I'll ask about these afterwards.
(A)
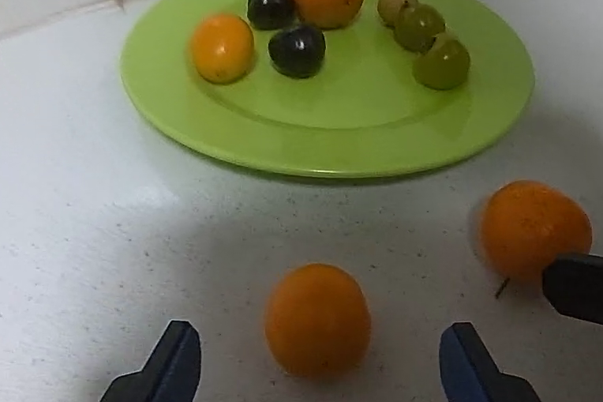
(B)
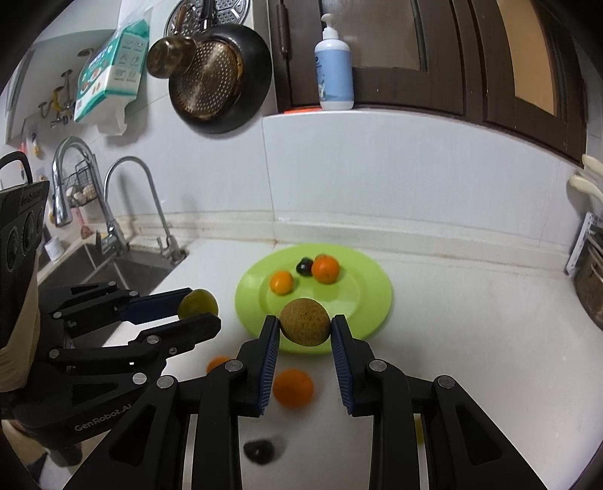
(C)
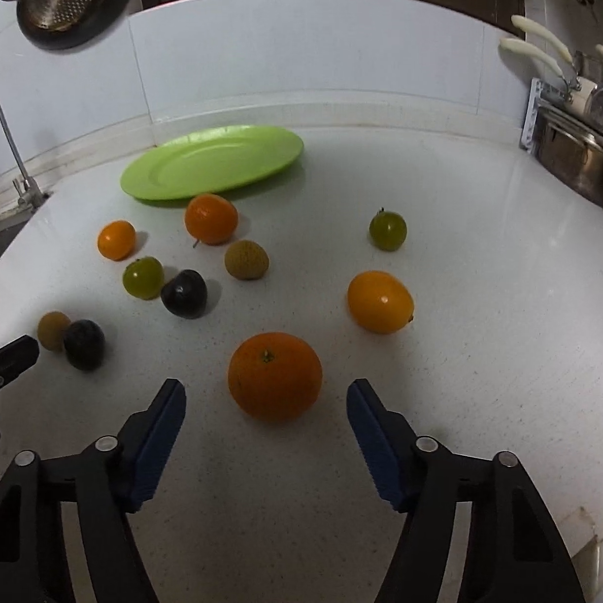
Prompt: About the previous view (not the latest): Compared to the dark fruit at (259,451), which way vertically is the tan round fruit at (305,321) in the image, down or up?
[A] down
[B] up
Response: [B]

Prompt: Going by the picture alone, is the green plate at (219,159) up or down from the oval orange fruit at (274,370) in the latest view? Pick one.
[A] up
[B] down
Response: [A]

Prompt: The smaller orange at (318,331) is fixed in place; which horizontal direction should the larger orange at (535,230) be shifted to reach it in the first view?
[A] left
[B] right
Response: [A]

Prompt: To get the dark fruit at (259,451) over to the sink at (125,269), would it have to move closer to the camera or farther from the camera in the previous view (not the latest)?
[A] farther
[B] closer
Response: [A]

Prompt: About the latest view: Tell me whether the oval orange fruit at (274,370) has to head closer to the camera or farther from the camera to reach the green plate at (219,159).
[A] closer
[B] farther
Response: [B]

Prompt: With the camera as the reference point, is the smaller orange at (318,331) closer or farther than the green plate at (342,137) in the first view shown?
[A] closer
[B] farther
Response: [A]

